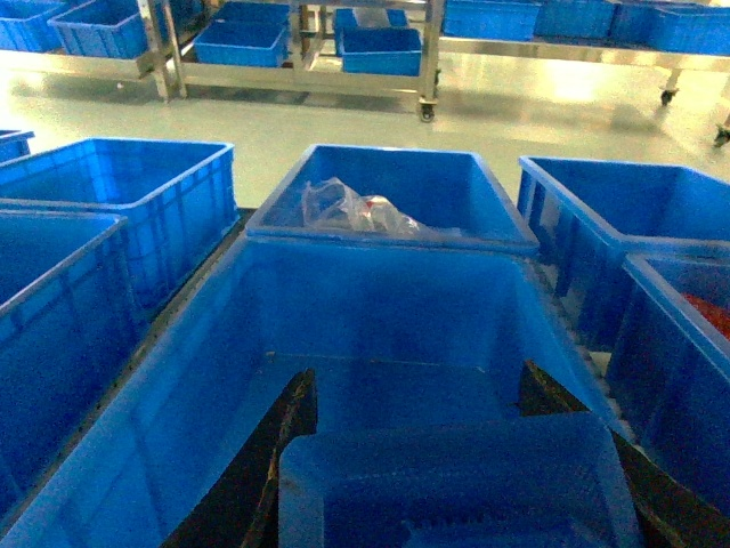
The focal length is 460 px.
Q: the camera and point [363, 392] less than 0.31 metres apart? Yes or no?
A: No.
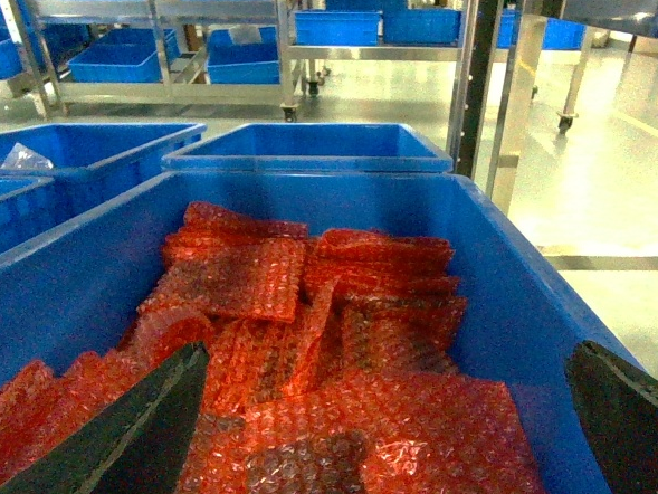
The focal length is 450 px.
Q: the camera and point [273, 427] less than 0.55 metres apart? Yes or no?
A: Yes.
